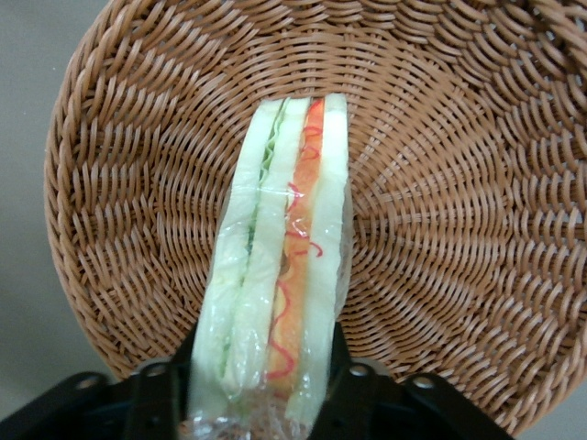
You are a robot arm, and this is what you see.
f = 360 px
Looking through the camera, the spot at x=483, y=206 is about 20.1 cm away.
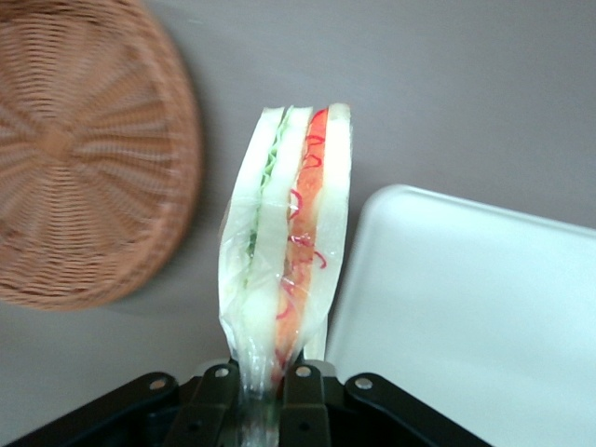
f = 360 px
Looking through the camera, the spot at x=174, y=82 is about 26.6 cm away.
